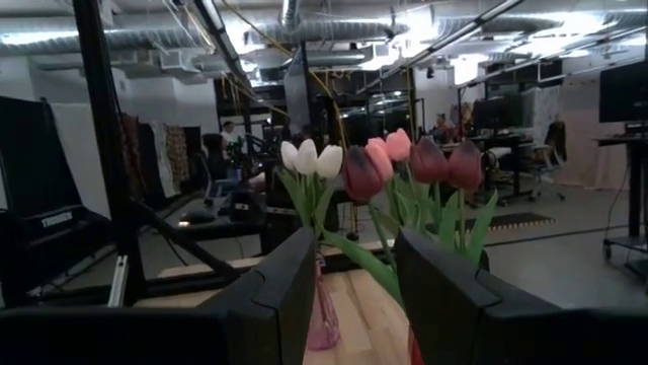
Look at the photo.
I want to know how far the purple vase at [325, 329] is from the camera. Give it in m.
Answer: About 0.520 m
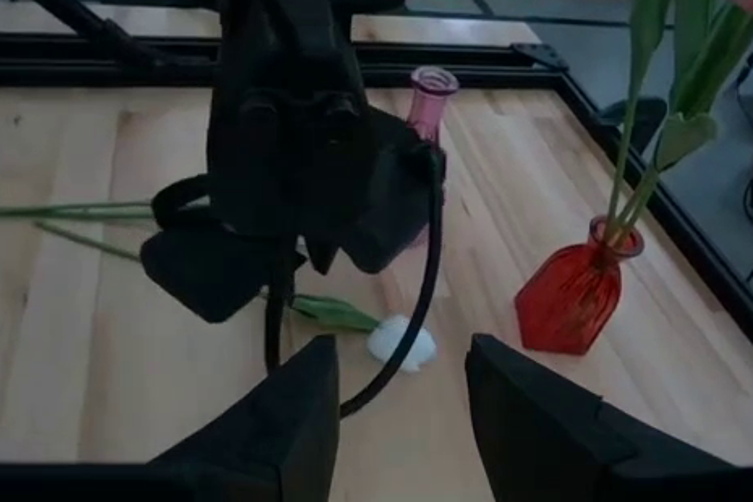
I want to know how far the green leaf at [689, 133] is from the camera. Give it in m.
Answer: About 0.216 m
